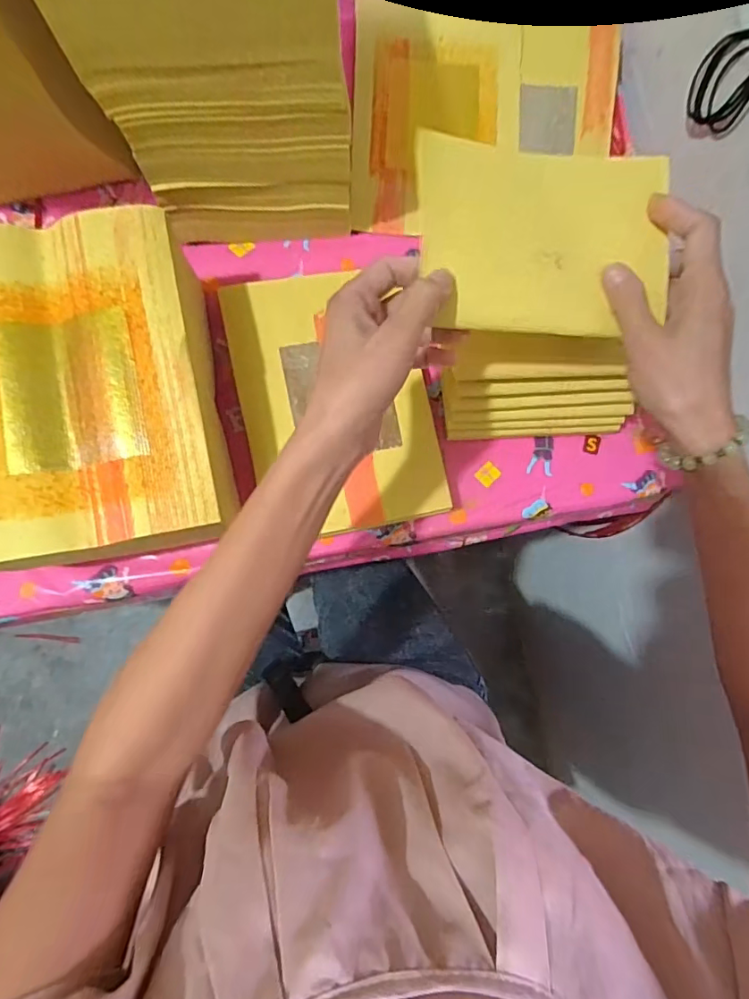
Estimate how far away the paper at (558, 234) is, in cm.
31.4
